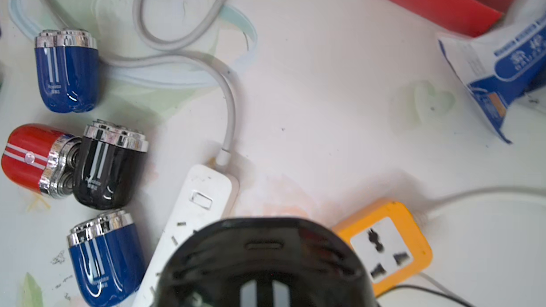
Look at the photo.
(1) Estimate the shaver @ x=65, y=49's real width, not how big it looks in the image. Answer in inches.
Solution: ~2.1 inches
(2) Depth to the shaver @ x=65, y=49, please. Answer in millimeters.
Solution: ~260 millimeters
